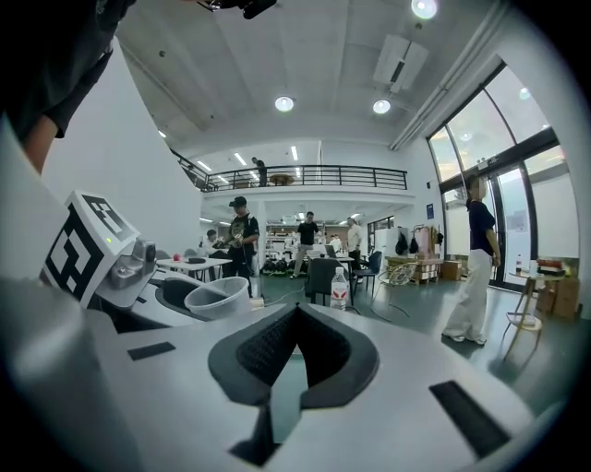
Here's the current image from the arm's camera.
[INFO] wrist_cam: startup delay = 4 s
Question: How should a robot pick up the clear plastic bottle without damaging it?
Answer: Grip it gently around the middle and keep it upright, so the thin plastic isn't crushed.

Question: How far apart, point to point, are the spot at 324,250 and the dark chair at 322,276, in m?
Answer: 1.05

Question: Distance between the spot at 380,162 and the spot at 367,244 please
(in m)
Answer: 3.59

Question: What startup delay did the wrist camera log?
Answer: The log gives a startup delay of 4 s.

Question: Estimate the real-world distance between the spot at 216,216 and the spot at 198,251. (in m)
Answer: 2.66

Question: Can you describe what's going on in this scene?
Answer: A wide, fisheye view looks past a gripper with dark jaws into a big white room with a railed upper level. Several people are standing around among tables and chairs, and one in a dark top and pale wide trousers is near the tall windows on the right. A block with black and white square markings sits on the left.

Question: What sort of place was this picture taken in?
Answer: A bright, high-ceilinged indoor workspace

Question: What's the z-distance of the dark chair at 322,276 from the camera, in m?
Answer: 1.43

